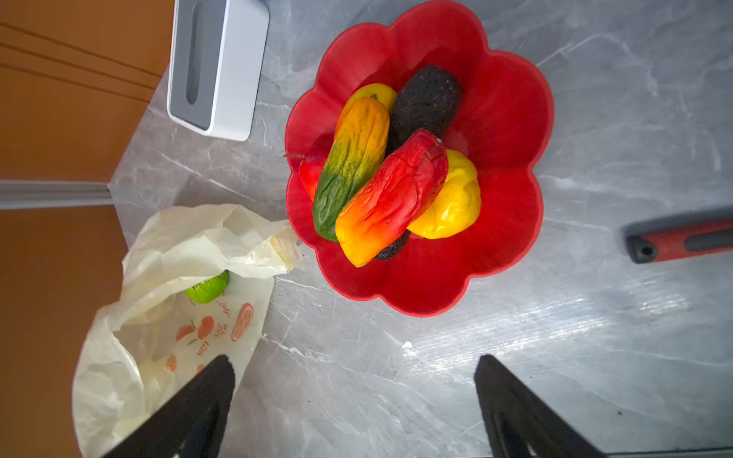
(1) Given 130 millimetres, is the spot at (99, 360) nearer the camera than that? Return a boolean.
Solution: False
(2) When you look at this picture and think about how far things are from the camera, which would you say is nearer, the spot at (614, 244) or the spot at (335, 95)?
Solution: The spot at (614, 244).
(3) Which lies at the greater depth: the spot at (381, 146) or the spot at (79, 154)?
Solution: The spot at (79, 154).
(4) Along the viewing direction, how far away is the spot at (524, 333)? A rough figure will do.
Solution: 237 millimetres.
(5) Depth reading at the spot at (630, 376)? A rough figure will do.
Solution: 204 millimetres.
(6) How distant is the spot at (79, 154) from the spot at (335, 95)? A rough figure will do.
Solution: 714 millimetres.
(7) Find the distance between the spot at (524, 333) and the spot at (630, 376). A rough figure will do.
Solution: 73 millimetres.
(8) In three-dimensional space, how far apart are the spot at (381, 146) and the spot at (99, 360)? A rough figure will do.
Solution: 411 millimetres.
